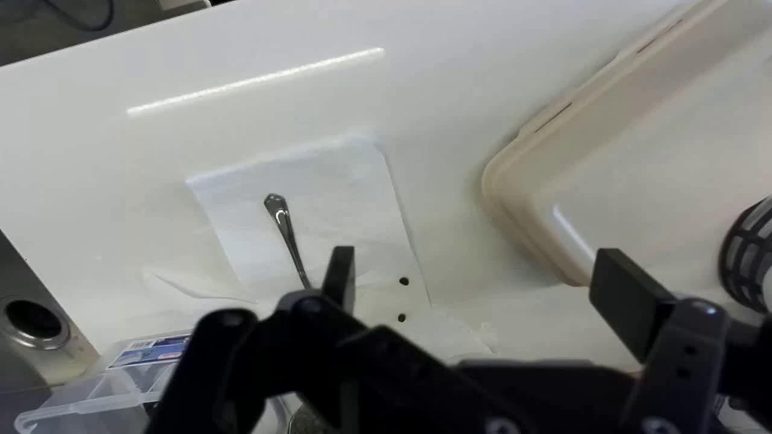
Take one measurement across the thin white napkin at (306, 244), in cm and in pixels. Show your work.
Physical size ≈ 17.8 cm
Edge pixels: (233, 268), (400, 215)
Size in the image = √((400 − 233)² + (268 − 215)²) = 175 px
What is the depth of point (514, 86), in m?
0.353
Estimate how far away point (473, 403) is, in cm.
7.4
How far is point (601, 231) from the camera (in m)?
0.373
